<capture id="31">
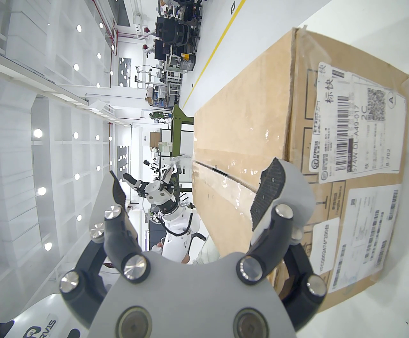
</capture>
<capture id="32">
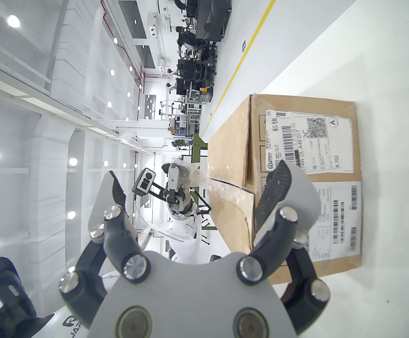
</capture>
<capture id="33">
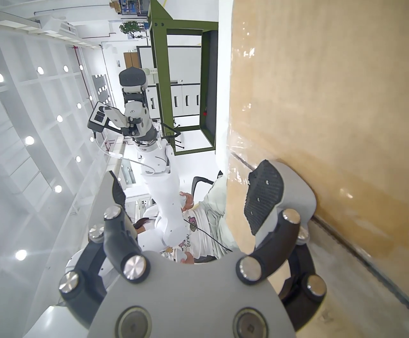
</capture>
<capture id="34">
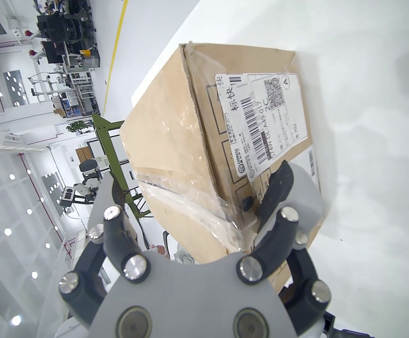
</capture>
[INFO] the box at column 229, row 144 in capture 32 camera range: 0.26 m
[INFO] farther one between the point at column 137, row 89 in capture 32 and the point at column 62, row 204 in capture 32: the point at column 137, row 89 in capture 32
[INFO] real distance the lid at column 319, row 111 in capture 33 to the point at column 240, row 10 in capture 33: 0.08 m
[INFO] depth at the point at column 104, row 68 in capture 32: 4.84 m
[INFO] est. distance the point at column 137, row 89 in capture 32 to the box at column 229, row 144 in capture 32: 7.79 m
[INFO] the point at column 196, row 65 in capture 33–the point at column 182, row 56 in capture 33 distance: 0.17 m
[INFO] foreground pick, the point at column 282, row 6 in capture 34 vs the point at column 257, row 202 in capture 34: the point at column 257, row 202 in capture 34
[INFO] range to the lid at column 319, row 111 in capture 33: 0.06 m
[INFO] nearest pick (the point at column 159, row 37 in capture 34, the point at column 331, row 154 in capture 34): the point at column 331, row 154 in capture 34
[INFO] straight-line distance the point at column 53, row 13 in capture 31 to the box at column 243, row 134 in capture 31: 5.94 m
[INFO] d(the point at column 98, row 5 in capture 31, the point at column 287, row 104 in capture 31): 7.72 m
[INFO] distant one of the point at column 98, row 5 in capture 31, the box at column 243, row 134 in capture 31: the point at column 98, row 5 in capture 31
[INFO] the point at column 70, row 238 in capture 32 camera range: 4.28 m
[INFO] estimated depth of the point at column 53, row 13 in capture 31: 3.18 m
